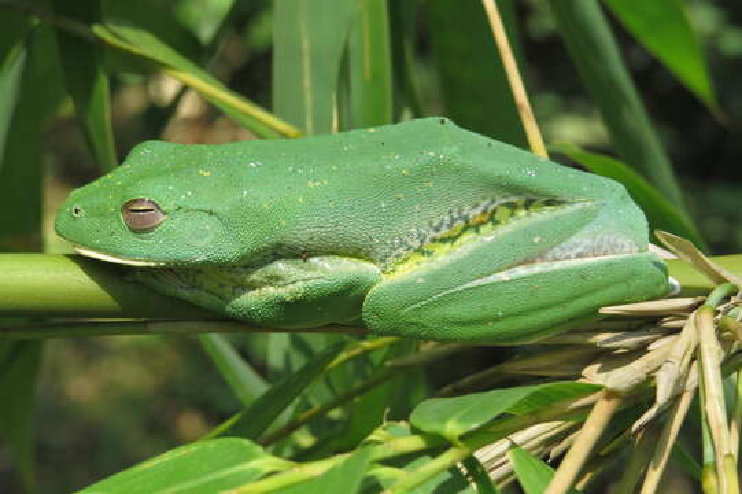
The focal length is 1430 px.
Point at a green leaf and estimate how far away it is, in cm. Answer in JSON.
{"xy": [192, 77], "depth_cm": 23.6}
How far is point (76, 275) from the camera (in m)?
0.18
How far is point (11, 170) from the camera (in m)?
0.27
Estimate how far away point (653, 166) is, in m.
0.26
